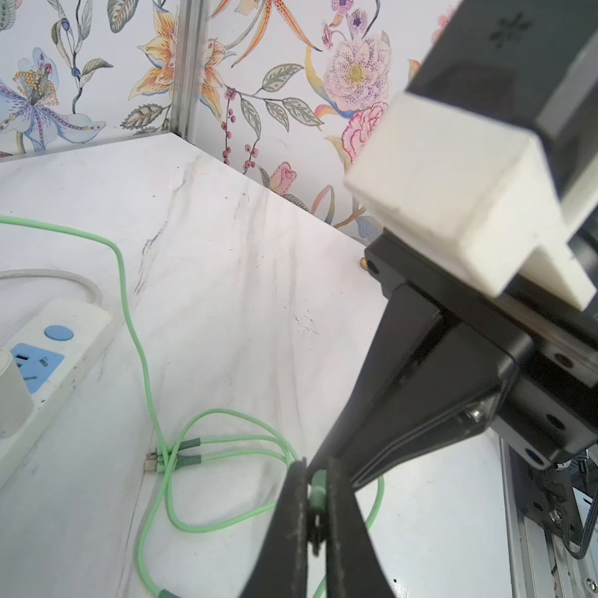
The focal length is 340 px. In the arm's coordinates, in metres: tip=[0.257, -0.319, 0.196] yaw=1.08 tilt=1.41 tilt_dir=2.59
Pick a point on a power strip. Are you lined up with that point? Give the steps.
Power strip: pixel (6, 451)
Spot straight below the gripper: (319, 481)
Error right in the image ≈ -0.145 m
Error up in the image ≈ 0.064 m
Image right, in the arm's axes = (cos(yaw), sin(yaw)) = (cos(1.08), sin(1.08)) = (0.471, 0.882)
Image up, in the arm's axes = (-sin(yaw), cos(yaw)) = (-0.882, 0.471)
Move = error right * image right + error up * image up = -0.145 * (0.471, 0.882) + 0.064 * (-0.882, 0.471) = (-0.125, -0.098) m
Goal = tip + move = (0.257, -0.319) + (-0.125, -0.098) = (0.132, -0.417) m
Length of the move = sqrt((-0.125)^2 + (-0.098)^2) = 0.159 m
Lined up (within 0.02 m)? 0.159 >= 0.02, so no
